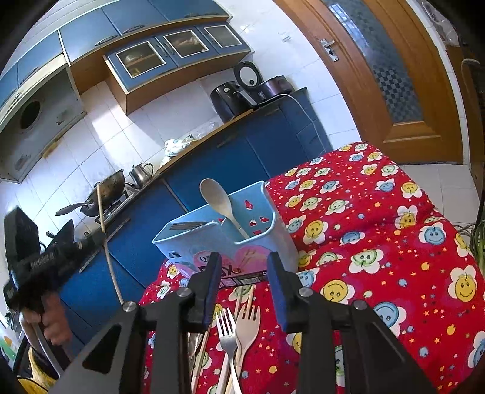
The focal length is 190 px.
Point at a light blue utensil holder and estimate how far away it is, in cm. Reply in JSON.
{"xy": [185, 248], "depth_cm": 23.6}
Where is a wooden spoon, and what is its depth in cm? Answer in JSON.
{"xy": [212, 192], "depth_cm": 24.6}
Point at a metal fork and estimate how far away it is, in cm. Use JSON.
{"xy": [228, 339], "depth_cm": 17.1}
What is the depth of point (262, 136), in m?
0.990
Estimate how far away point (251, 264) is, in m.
0.224
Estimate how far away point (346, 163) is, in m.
0.348
